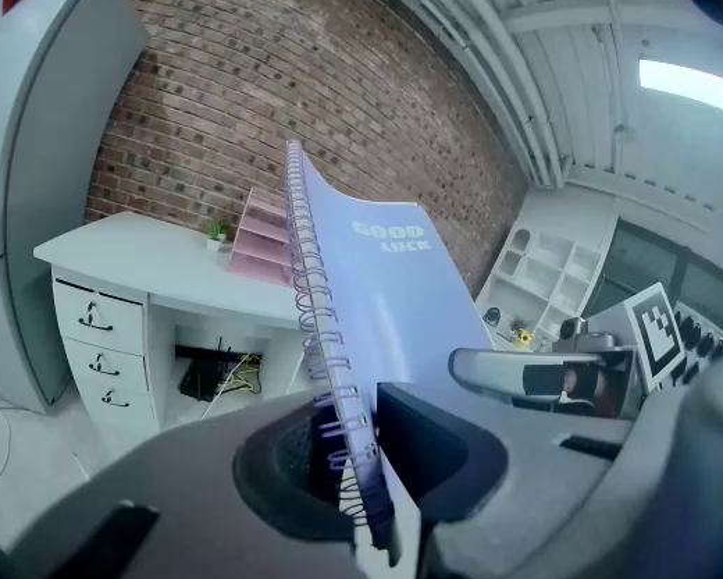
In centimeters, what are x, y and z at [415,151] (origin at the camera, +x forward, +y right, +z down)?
(116.9, 34.5, -88.7)

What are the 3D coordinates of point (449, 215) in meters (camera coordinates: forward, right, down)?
(1.577, 0.722, -0.605)

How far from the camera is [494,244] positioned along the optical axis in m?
2.16

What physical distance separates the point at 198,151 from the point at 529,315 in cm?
283.5

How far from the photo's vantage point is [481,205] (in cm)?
174.0

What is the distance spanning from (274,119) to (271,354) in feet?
3.78

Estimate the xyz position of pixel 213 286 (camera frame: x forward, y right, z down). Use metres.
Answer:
(0.529, -0.426, -0.007)

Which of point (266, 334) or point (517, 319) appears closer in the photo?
point (266, 334)

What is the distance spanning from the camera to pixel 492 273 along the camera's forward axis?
2123 mm

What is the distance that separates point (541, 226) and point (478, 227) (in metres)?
0.98

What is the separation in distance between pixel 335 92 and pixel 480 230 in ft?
5.77

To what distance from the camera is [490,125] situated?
1.37 meters

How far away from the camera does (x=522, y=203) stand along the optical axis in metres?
2.16

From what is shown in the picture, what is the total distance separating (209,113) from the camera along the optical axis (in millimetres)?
606

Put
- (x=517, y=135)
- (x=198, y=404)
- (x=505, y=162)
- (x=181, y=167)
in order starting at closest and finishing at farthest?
(x=181, y=167) < (x=198, y=404) < (x=517, y=135) < (x=505, y=162)

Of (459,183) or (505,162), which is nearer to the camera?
(459,183)

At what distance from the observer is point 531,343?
167.1 cm

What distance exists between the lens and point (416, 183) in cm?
128.6

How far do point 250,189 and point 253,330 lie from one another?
2.422 ft

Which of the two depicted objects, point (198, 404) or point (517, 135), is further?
point (517, 135)

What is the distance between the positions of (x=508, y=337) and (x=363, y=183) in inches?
78.27

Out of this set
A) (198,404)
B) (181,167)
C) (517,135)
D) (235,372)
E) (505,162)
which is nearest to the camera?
(181,167)

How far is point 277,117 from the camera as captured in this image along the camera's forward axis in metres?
0.75
